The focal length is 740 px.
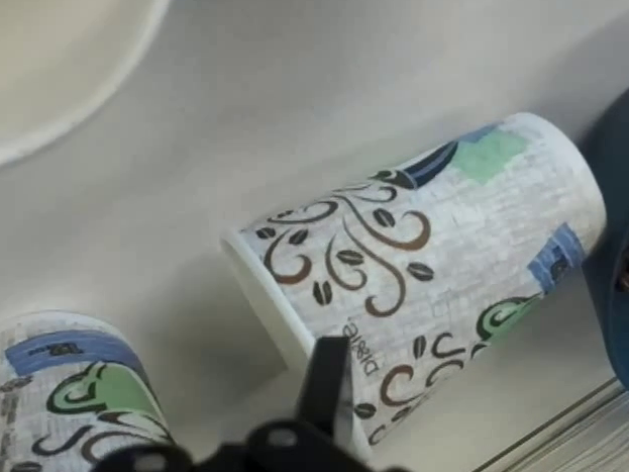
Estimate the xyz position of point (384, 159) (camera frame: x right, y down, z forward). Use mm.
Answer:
(27, -29, 281)

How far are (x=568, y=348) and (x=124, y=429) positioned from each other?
0.24m

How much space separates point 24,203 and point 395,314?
123 mm

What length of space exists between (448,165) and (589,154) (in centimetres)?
9.9

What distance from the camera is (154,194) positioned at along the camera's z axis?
26.1 centimetres

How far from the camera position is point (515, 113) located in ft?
0.95

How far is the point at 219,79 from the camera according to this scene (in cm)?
24.9

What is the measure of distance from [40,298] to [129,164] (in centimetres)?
5.7

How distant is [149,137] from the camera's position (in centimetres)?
25.1

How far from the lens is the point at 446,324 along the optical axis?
8.80 inches

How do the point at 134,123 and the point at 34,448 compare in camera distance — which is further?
the point at 134,123

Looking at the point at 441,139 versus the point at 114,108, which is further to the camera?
the point at 441,139

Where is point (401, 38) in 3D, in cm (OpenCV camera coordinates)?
(3.1, -6.9, 26.1)

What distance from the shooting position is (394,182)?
0.24 metres

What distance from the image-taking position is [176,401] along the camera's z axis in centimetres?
30.4

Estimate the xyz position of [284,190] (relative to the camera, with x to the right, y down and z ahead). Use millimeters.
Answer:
(-10, -16, 274)

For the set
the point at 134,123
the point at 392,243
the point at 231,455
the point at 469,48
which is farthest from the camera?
the point at 469,48

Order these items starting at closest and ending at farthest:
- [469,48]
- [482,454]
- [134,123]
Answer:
[134,123] < [469,48] < [482,454]

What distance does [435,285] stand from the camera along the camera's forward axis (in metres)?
0.22

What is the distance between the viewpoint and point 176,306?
283 mm

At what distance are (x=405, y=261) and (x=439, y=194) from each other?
0.03 m

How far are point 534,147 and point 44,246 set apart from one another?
0.542 feet

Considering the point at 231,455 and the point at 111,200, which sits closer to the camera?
the point at 231,455
